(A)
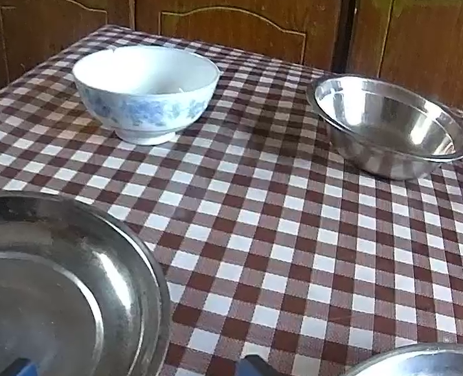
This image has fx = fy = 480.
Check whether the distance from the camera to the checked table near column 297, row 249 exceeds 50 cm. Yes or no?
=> No
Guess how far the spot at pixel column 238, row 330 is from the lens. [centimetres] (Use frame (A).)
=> 27.5 cm
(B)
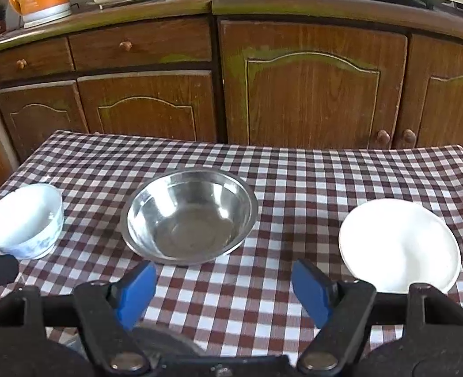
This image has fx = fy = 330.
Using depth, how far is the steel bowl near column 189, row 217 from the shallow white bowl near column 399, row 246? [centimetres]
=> 28.4 cm
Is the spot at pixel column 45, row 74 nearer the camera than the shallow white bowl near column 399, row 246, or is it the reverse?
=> The shallow white bowl near column 399, row 246
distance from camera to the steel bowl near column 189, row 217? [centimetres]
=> 45.2 cm
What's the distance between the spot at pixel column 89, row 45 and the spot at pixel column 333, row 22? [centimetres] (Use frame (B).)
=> 55.2 cm
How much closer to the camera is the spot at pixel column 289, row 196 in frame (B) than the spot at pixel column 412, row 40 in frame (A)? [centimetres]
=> 25.5 cm
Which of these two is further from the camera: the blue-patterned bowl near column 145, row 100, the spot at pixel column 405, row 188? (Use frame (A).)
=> The spot at pixel column 405, row 188
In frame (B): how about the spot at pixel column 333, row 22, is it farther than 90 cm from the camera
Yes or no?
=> No
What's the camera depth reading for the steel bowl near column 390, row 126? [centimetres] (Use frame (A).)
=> 48.6 cm
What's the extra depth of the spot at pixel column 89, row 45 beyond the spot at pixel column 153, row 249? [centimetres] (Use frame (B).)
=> 29.2 cm
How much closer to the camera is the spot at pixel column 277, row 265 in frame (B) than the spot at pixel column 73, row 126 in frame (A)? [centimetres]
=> 6.2 cm
